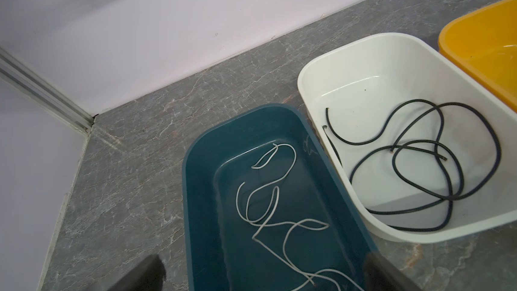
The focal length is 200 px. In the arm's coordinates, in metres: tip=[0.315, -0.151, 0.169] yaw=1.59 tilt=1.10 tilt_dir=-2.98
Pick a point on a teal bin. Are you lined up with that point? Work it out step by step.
Teal bin: at (236, 273)
Where the gripper would land, going straight down: (295, 290)
Error right in the picture ≈ -0.067 m
Error up in the picture ≈ 0.016 m
Picture right, in the arm's axes = (cos(yaw), sin(yaw)) = (cos(1.59), sin(1.59)) = (-0.019, 1.000)
Picture up, in the arm's axes = (-sin(yaw), cos(yaw)) = (-1.000, -0.019)
Move = error right × picture right + error up × picture up = -0.067 × (-0.019, 1.000) + 0.016 × (-1.000, -0.019) = (-0.015, -0.067) m
Target = tip + move = (0.315, -0.151) + (-0.015, -0.067) = (0.300, -0.218) m
Distance to move = √((-0.015)² + (-0.067)²) = 0.069 m
Lined up (within 0.02 m)? 0.069 ≥ 0.02, so no
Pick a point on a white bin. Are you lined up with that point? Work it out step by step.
White bin: at (385, 69)
Where the gripper would land, going straight down: (295, 290)
Error right in the picture ≈ 0.168 m
Error up in the picture ≈ 0.260 m
Picture right, in the arm's axes = (cos(yaw), sin(yaw)) = (cos(1.59), sin(1.59)) = (-0.019, 1.000)
Picture up, in the arm's axes = (-sin(yaw), cos(yaw)) = (-1.000, -0.019)
Move = error right × picture right + error up × picture up = 0.168 × (-0.019, 1.000) + 0.260 × (-1.000, -0.019) = (-0.263, 0.163) m
Target = tip + move = (0.315, -0.151) + (-0.263, 0.163) = (0.052, 0.012) m
Distance to move = √((-0.263)² + 0.163²) = 0.309 m
Lined up (within 0.02 m)? 0.309 ≥ 0.02, so no
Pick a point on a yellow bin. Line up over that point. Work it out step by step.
Yellow bin: at (494, 42)
Where the gripper would land, going straight down: (295, 290)
Error right in the picture ≈ 0.311 m
Error up in the picture ≈ 0.268 m
Picture right, in the arm's axes = (cos(yaw), sin(yaw)) = (cos(1.59), sin(1.59)) = (-0.019, 1.000)
Picture up, in the arm's axes = (-sin(yaw), cos(yaw)) = (-1.000, -0.019)
Move = error right × picture right + error up × picture up = 0.311 × (-0.019, 1.000) + 0.268 × (-1.000, -0.019) = (-0.274, 0.306) m
Target = tip + move = (0.315, -0.151) + (-0.274, 0.306) = (0.041, 0.155) m
Distance to move = √((-0.274)² + 0.306²) = 0.411 m
Lined up already (within 0.02 m)? 0.411 ≥ 0.02, so no
